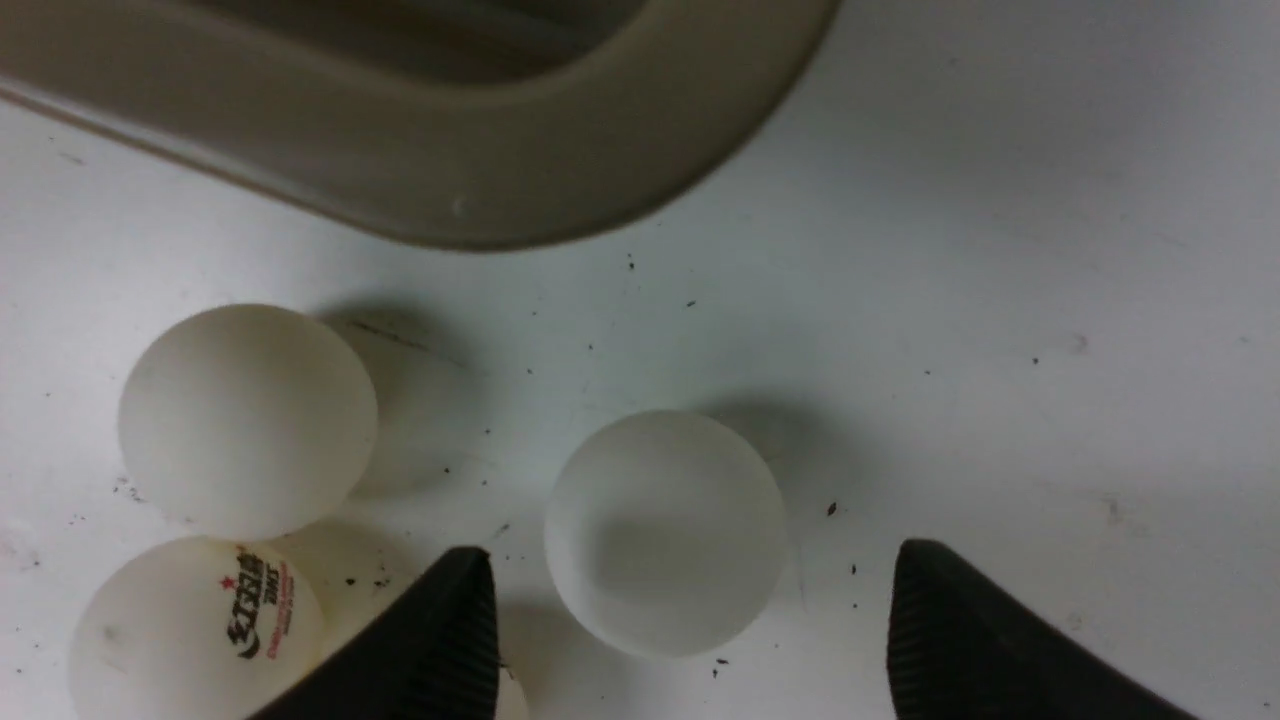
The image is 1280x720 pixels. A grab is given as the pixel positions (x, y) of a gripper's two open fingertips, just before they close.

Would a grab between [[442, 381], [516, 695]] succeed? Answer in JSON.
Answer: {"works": false, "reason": "misses"}

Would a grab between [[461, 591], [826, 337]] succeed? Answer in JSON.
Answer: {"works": true}

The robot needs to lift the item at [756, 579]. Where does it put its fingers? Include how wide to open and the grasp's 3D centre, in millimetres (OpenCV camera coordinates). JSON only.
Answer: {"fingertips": [[506, 459], [837, 568]], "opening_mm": 63, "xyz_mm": [2, 25, 165]}

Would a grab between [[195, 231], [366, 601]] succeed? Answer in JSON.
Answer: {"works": true}

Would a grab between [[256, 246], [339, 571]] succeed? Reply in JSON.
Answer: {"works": true}

